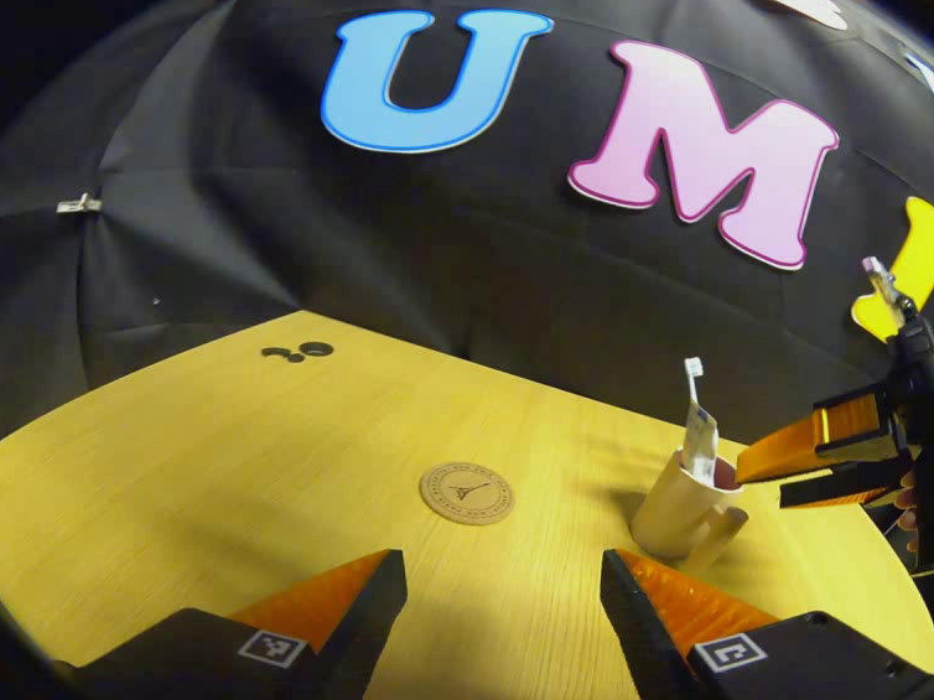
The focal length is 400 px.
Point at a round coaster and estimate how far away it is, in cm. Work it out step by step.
Position in the image: (468, 496)
Edge pixels: (421, 493), (512, 493)
Span in the image = 512 - 421 = 91 px
Real span ≈ 8.7 cm
Depth = focal length * real span / span in the image = 400 * 8.7 / 91 = 38.2 cm
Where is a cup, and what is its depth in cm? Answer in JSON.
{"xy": [689, 520], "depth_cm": 30.8}
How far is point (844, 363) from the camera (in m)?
0.503
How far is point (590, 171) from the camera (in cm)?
44.0
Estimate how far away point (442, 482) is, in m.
0.361
